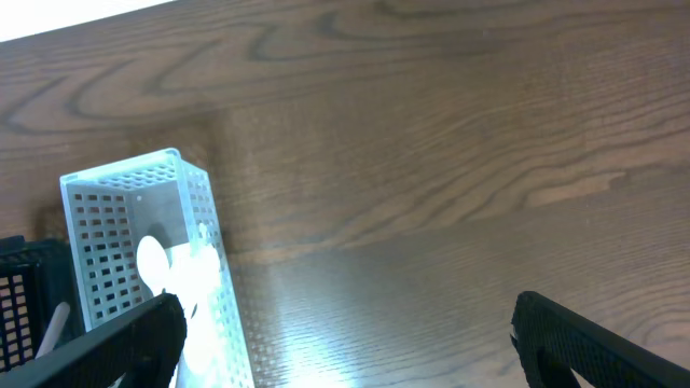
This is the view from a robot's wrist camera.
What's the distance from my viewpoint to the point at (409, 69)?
42.3 centimetres from the camera.
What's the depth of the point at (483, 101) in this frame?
About 41.5 centimetres.
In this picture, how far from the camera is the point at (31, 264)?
Roughly 40.1 centimetres from the viewpoint.
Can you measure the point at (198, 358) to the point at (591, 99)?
Estimated: 55.7 centimetres.
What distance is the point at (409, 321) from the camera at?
Close to 40.6 centimetres.
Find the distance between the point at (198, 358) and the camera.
Looks like 41.5 centimetres.
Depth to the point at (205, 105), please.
The depth is 43.6 centimetres.
